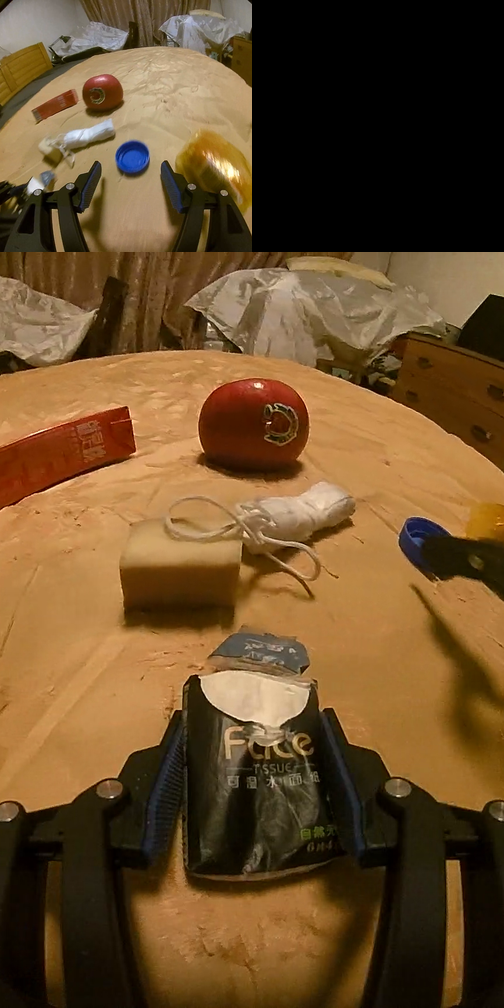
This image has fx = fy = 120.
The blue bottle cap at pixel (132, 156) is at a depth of 14 cm.
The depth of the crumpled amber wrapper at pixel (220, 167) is 7 cm.
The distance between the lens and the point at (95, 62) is 78 cm.
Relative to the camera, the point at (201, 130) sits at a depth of 15 cm.
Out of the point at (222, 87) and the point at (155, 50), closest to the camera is the point at (222, 87).
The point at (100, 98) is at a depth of 19 cm.
